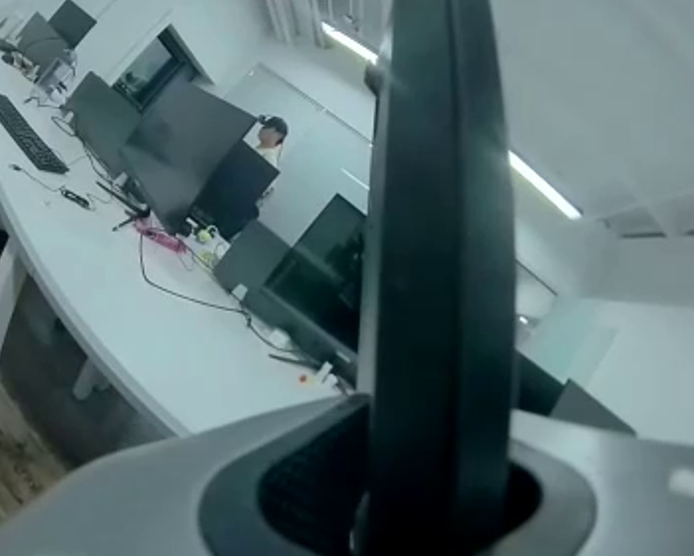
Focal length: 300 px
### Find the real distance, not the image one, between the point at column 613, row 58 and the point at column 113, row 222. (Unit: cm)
330 cm

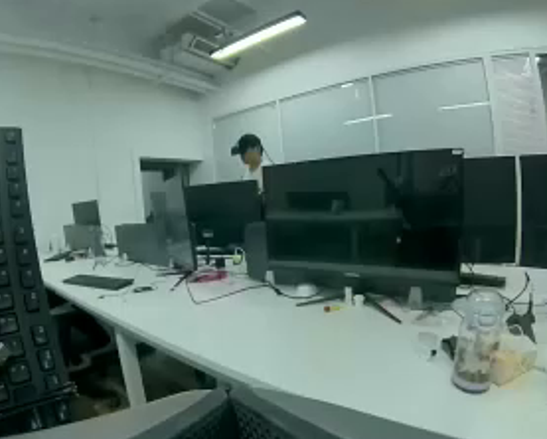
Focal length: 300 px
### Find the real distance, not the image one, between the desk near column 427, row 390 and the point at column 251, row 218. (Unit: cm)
138 cm

